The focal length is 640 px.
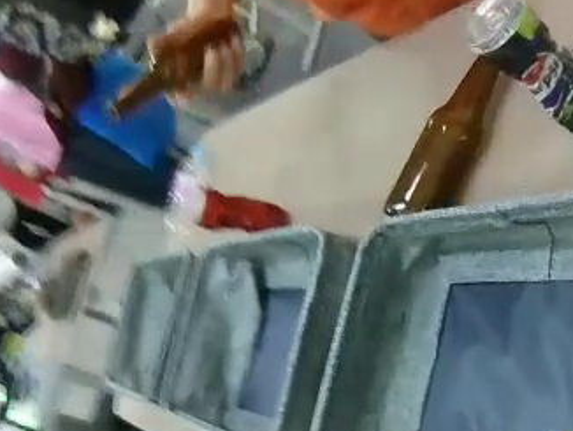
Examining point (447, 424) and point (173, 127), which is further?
point (173, 127)

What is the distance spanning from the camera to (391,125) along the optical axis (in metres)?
0.745

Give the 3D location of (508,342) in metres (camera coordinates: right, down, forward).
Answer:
(0.171, 0.096, 0.465)

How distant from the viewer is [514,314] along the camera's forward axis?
0.471 metres

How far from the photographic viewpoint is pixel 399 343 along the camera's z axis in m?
0.546

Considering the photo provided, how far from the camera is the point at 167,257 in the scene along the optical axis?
3.195ft

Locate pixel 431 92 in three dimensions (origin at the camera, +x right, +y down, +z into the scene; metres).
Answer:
(0.162, -0.142, 0.705)

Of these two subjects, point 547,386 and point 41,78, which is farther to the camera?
point 41,78

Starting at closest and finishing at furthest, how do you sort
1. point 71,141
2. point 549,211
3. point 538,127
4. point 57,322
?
1. point 549,211
2. point 538,127
3. point 57,322
4. point 71,141

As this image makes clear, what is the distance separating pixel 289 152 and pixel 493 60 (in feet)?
1.705

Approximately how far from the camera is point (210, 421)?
30.29 inches

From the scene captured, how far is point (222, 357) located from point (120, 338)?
1.097 ft

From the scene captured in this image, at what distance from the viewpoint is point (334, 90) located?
906 millimetres

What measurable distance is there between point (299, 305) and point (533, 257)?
0.335 metres

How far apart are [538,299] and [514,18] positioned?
21.2 cm

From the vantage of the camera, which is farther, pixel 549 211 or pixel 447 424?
pixel 447 424

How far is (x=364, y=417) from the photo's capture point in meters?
0.527

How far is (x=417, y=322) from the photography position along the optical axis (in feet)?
1.790

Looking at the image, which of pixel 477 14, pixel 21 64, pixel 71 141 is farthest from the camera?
pixel 71 141

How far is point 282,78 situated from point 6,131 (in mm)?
1533

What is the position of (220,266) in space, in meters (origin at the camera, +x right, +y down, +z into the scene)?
(-0.084, 0.063, 0.805)

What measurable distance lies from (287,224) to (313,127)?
15.0cm

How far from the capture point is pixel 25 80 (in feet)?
6.940
